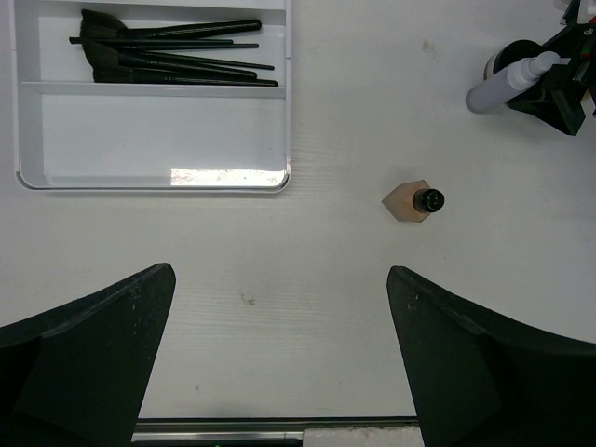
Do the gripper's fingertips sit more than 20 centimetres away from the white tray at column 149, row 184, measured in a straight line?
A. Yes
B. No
A
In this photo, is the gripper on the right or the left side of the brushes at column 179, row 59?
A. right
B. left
A
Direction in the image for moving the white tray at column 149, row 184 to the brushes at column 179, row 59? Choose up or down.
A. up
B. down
A
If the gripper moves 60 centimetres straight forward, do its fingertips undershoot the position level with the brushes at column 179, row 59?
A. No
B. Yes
A
